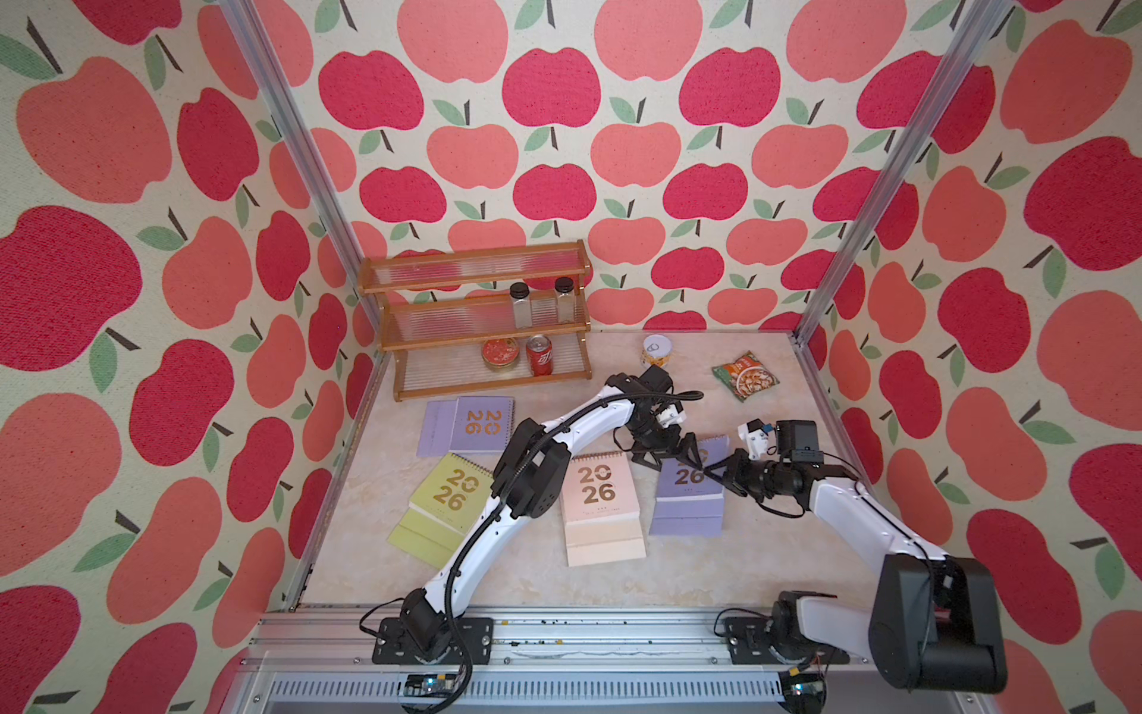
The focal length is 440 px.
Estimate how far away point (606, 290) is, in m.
1.164
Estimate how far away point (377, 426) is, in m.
1.045
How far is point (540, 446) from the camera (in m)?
0.593
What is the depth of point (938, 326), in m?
0.803
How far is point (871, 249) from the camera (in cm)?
99.2
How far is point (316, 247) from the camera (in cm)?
94.0
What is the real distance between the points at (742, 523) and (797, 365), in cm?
49.5
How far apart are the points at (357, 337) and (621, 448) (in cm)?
73.2
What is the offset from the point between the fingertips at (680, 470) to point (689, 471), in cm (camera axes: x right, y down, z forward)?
1.1, -0.3, -2.5
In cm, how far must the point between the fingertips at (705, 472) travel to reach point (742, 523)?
13.3
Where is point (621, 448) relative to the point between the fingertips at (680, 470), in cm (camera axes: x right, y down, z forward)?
-13.3, -6.0, -7.8
